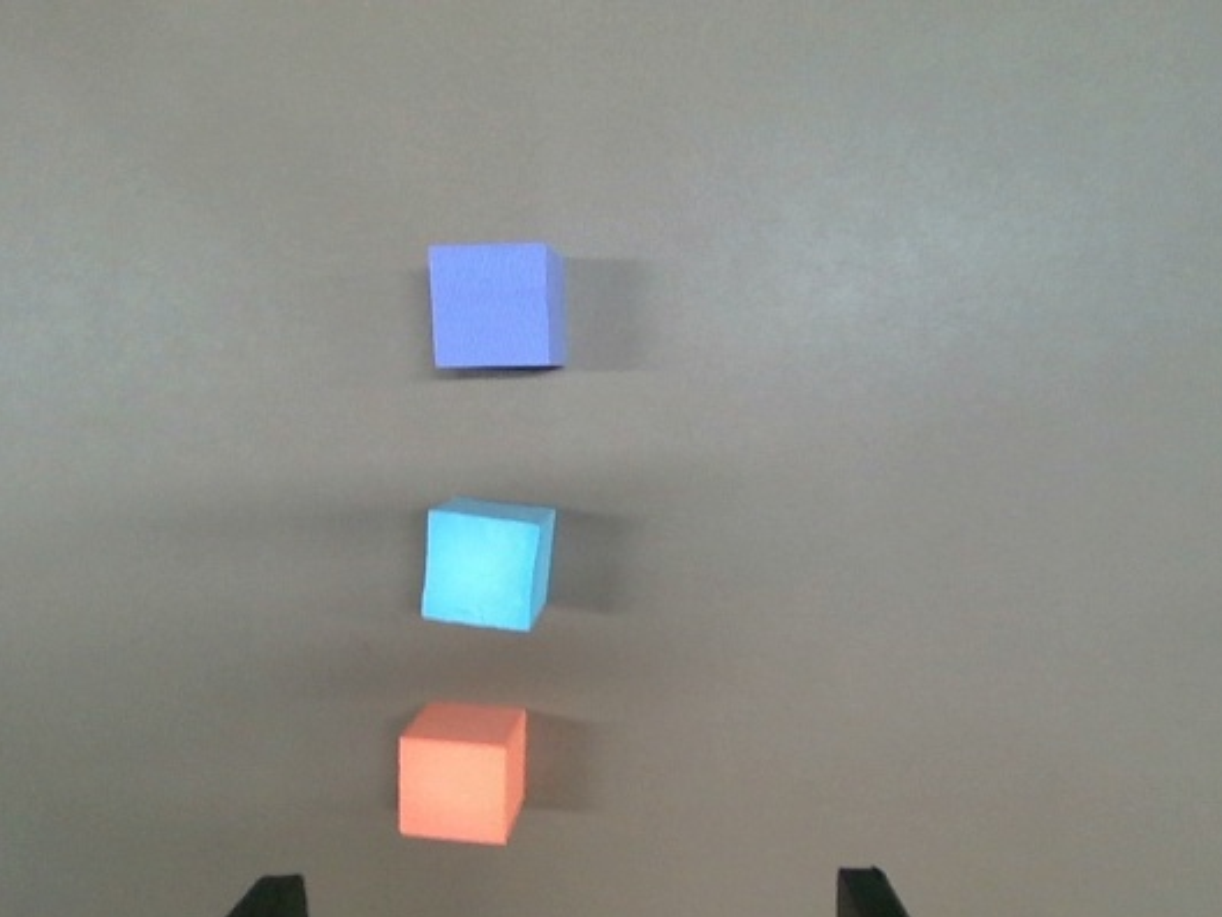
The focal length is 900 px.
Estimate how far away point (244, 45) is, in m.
0.49
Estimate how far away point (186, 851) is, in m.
0.60
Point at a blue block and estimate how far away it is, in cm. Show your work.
Pixel: (496, 290)
Endpoints: (496, 243), (499, 366)
Size in the image = √((499 - 496)² + (366 - 243)²) = 123 px
Physical size ≈ 6.0 cm
Depth = focal length · physical size / size in the image = 900 · 6.0 / 123 = 43.9 cm
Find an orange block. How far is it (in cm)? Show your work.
Pixel: (459, 746)
Endpoints: (459, 838), (463, 704)
Size in the image = √((463 - 459)² + (838 - 704)²) = 134 px
Physical size ≈ 8.0 cm
Depth = focal length · physical size / size in the image = 900 · 8.0 / 134 = 53.7 cm
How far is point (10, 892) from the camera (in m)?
0.62
